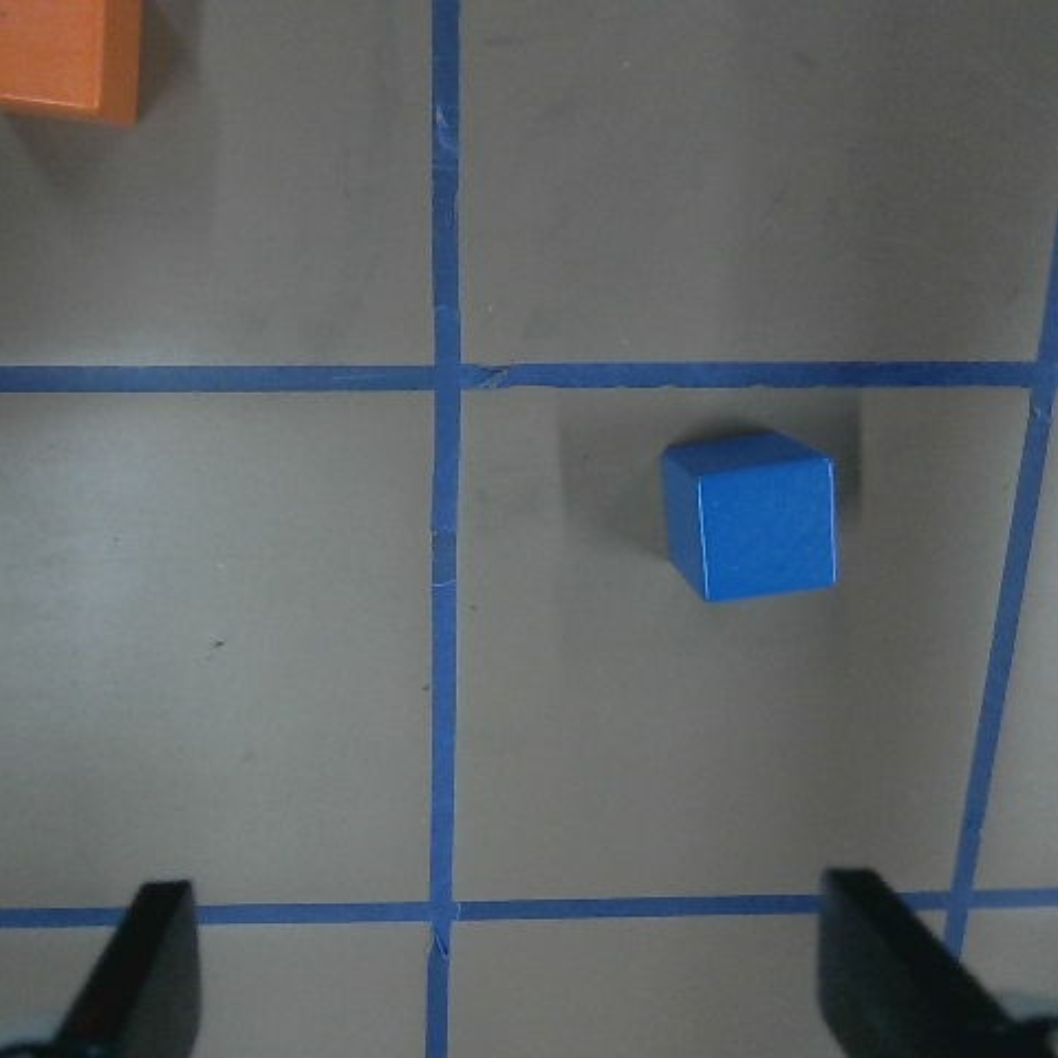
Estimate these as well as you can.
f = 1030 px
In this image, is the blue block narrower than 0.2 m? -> yes
